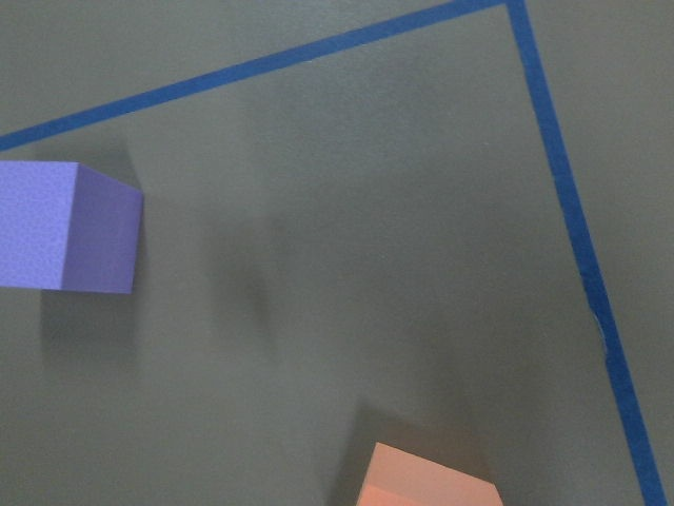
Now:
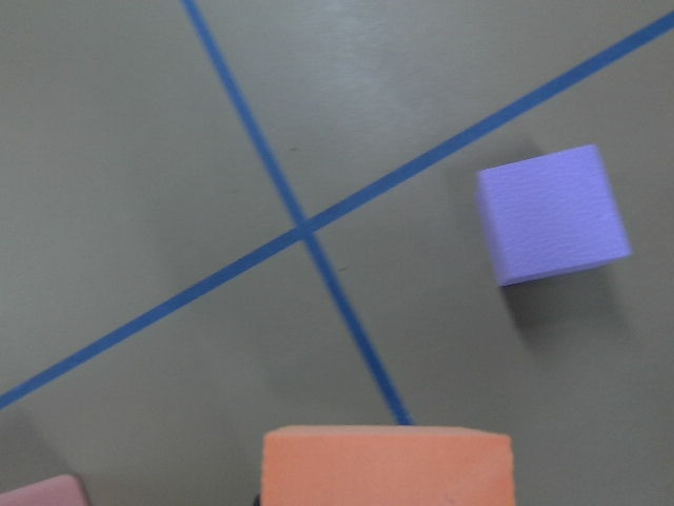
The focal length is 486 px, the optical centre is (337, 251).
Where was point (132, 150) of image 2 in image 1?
out of view
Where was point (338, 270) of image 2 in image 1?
out of view
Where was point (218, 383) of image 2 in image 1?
out of view
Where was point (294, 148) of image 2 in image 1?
out of view
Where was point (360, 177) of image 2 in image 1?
out of view
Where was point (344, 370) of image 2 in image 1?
out of view
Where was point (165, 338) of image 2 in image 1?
out of view
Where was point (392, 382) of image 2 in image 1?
out of view
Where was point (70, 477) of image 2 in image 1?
out of view
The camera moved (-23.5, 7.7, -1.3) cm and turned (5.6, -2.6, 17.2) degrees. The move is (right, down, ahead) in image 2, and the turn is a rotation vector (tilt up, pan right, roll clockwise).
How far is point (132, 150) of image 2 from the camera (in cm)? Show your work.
In image 1: out of view, so can't triangulate
Depth: about 38.6 cm
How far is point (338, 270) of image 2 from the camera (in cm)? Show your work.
In image 1: out of view, so can't triangulate
Depth: about 33.9 cm
